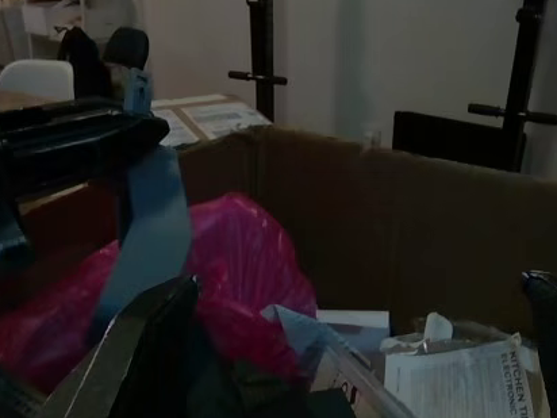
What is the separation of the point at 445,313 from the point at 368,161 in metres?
0.118

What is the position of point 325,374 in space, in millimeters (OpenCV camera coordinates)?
(25, 87, 287)

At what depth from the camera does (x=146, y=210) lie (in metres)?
0.247

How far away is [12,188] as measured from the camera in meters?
0.213

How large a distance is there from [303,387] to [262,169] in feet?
0.616

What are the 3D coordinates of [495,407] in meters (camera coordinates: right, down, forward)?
(0.106, 0.097, 0.259)

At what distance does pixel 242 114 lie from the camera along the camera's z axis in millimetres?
835

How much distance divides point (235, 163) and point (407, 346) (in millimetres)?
178

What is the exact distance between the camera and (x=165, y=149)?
0.266 m

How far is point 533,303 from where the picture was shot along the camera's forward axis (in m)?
0.102

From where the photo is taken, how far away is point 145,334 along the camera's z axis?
85 mm

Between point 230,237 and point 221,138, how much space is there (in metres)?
0.101

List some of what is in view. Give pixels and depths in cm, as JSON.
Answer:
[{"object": "crumpled pink plastic bag", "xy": [222, 260], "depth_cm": 30.2}]

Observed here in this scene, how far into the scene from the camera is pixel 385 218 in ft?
1.242

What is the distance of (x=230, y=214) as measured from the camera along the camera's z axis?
0.314m
